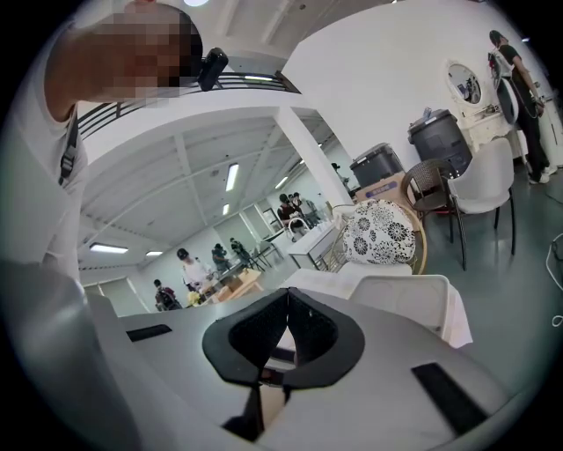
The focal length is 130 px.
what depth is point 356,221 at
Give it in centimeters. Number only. 70.4
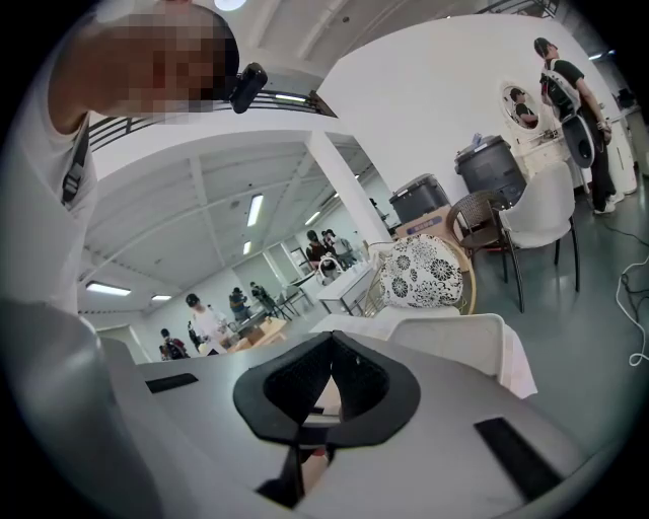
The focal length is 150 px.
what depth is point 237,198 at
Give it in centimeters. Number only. 237.9
